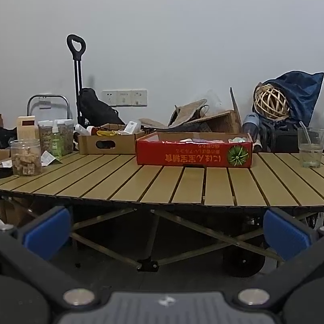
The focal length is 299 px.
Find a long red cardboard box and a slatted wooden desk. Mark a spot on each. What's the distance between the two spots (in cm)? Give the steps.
Long red cardboard box: at (194, 154), depth ~ 81.8 cm
Slatted wooden desk: at (187, 183), depth ~ 66.0 cm
Gap in the image plane ~ 6.4 cm
Depth gap = 81.8 - 66.0 = 15.8 cm
Straight-line distance = sqrt(gap in the image plane**2 + depth gap**2) = sqrt(6.4**2 + 15.8**2) = 17.0 cm
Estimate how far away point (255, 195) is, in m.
0.566
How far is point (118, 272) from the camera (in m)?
1.113
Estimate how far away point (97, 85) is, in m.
1.649
